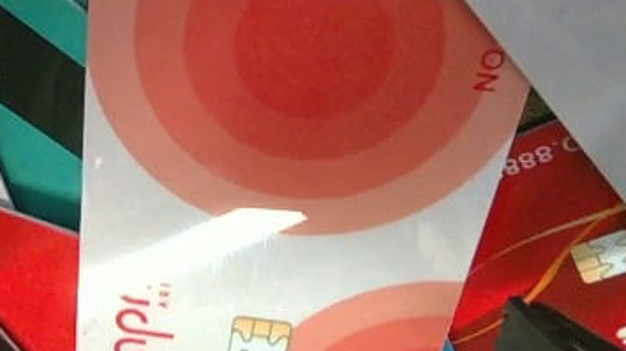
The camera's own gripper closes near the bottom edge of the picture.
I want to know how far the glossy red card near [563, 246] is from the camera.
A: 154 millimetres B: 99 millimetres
B: 99 millimetres
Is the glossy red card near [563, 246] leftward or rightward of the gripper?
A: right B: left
A: right
